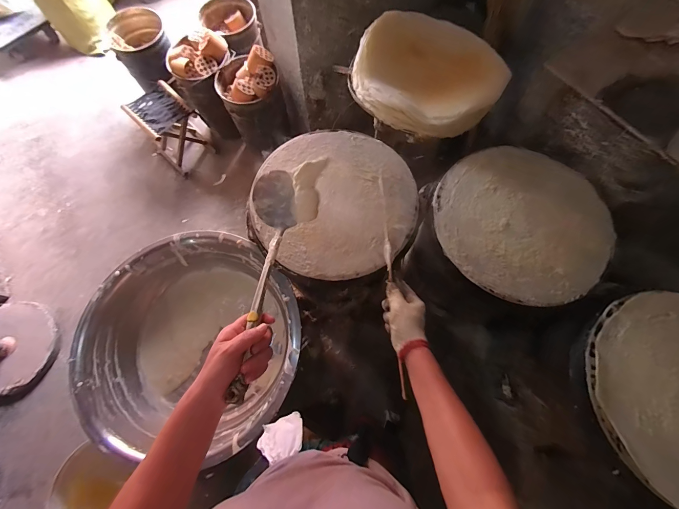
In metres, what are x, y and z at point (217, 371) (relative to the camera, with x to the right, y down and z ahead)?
(-0.149, 0.143, 0.364)

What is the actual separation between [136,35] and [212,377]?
81.45 inches

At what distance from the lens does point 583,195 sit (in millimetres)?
695

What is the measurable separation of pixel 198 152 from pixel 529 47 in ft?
5.69

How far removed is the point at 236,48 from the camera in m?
1.58

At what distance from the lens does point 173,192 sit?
179.7 cm

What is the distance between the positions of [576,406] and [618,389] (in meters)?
0.08

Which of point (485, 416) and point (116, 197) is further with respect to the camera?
point (116, 197)

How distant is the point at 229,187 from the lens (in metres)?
1.75

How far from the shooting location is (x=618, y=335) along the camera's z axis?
58.8 centimetres

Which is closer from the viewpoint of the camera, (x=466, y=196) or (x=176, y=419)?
(x=176, y=419)

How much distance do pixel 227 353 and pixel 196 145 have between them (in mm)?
1869

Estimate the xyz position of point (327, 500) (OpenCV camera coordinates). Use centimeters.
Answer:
(-1.2, 25.5, 30.8)

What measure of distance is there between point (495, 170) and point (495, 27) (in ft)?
2.47

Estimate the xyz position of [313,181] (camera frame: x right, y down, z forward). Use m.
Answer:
(-0.039, -0.112, 0.453)

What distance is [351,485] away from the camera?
336 mm

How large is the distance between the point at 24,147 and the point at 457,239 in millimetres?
2581

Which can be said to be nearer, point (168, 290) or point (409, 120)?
point (409, 120)

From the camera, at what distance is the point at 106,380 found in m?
0.77

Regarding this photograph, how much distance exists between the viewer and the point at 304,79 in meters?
1.31

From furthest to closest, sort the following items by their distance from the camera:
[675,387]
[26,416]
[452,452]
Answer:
[26,416] → [675,387] → [452,452]

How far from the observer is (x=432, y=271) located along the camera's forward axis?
934mm

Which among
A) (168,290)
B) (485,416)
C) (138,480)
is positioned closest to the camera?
(138,480)
